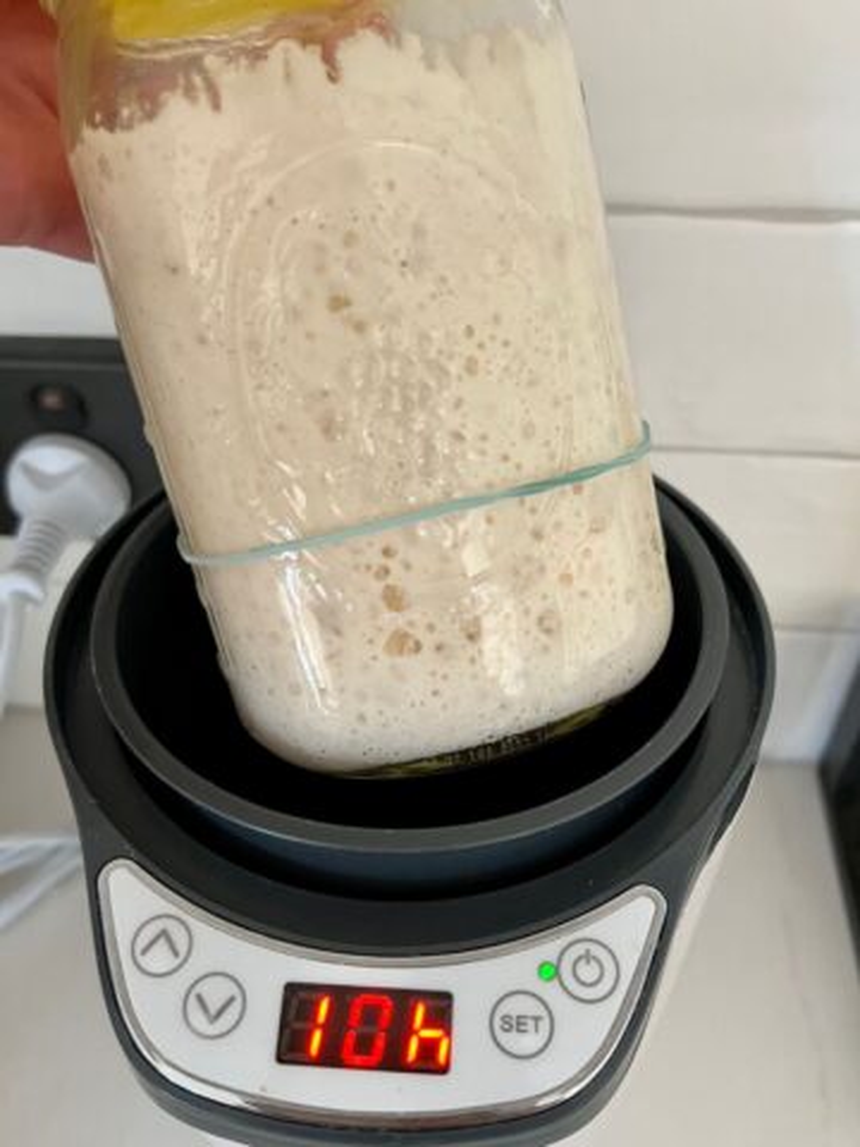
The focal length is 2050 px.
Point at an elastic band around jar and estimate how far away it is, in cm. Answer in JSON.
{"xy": [421, 514], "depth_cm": 40.8}
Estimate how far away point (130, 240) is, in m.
0.40
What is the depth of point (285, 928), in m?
0.43
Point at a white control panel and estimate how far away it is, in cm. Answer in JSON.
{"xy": [373, 1014], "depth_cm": 42.6}
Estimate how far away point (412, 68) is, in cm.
38.3
